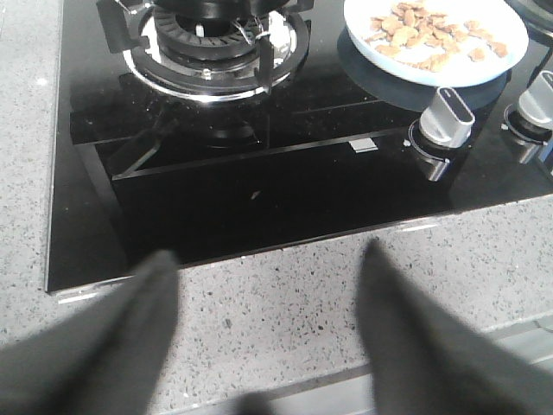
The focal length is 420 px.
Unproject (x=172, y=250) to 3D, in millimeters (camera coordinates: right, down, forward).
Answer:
(-72, 43, 292)

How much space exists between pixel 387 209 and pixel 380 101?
0.120m

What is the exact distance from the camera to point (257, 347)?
259 mm

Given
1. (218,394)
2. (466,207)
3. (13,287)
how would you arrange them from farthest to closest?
(466,207), (13,287), (218,394)

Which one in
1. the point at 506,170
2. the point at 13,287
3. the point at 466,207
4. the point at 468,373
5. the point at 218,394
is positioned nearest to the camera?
the point at 468,373

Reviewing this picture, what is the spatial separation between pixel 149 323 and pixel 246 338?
17.6 cm

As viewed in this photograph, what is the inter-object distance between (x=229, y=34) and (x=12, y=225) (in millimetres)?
236

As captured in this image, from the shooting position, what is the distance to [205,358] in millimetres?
254

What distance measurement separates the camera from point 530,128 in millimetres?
368

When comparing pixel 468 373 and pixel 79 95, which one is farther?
pixel 79 95

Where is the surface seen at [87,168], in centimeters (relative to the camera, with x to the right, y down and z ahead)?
(-14.7, -1.6, 33.1)

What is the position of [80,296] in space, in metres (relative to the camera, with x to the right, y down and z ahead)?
(-0.125, 0.068, 0.271)

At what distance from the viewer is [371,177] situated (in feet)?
1.103

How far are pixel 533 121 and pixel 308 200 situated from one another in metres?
0.210

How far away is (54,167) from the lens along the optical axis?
1.087ft

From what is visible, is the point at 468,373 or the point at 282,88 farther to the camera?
the point at 282,88

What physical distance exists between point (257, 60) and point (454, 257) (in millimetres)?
240

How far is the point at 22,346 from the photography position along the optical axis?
0.231 ft

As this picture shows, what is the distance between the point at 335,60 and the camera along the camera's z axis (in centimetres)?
42.4

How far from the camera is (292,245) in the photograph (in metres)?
0.302

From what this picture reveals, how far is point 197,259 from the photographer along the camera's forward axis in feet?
0.946

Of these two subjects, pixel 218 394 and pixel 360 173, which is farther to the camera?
pixel 360 173

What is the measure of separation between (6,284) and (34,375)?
256 mm
